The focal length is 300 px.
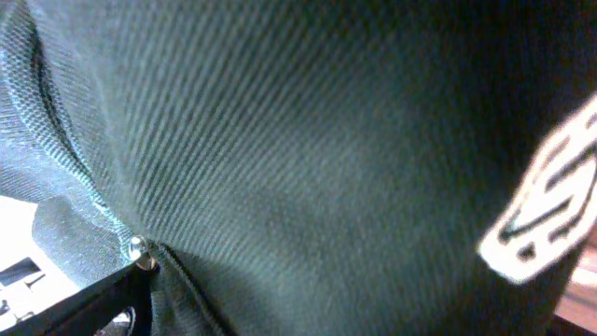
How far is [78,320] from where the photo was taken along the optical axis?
6.3cm

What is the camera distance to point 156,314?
0.291ft

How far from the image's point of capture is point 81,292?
6.9cm

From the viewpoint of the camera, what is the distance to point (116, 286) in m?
0.076
